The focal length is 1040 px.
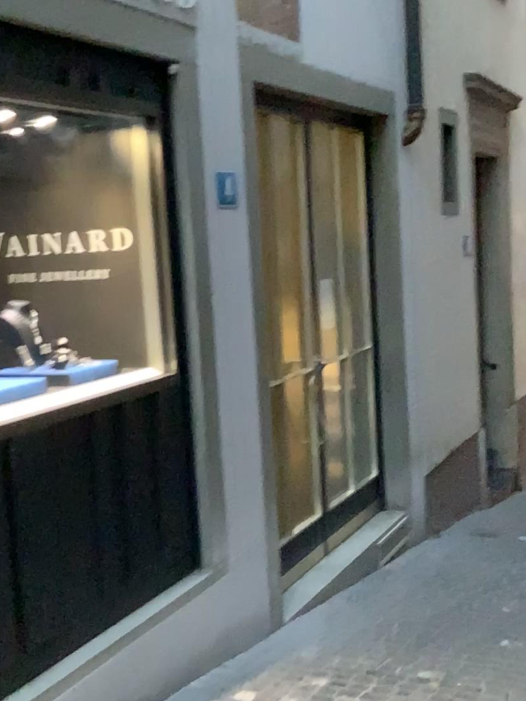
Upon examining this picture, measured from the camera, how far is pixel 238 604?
15.3 ft

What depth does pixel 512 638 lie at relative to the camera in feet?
15.9

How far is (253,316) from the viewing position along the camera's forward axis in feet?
15.6

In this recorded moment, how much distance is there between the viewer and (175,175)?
4.26 metres

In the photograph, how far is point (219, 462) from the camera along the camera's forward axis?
4.50m

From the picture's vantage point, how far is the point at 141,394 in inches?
158

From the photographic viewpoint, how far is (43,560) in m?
3.47

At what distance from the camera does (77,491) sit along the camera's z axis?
3.65 meters

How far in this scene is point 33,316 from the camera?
4446 millimetres

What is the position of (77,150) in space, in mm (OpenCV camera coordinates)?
(-761, -821, 4277)
